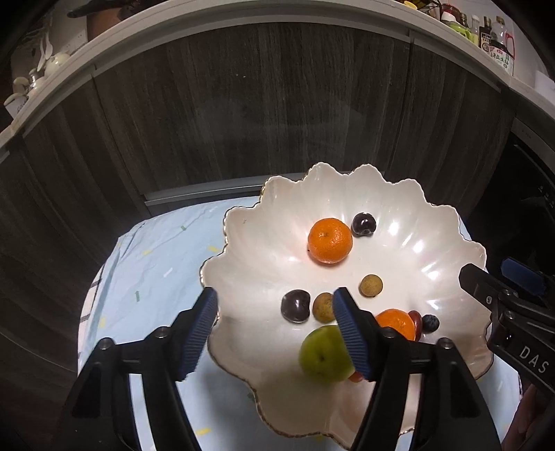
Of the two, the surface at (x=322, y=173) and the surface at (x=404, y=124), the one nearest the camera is the surface at (x=322, y=173).
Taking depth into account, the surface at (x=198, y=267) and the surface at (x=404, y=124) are 46 centimeters apart.
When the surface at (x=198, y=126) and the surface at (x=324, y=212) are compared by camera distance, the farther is the surface at (x=198, y=126).
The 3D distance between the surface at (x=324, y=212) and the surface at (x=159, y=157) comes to 34 centimeters.
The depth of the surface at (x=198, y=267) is 24 centimeters.
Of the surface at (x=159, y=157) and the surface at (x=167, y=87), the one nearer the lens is the surface at (x=167, y=87).
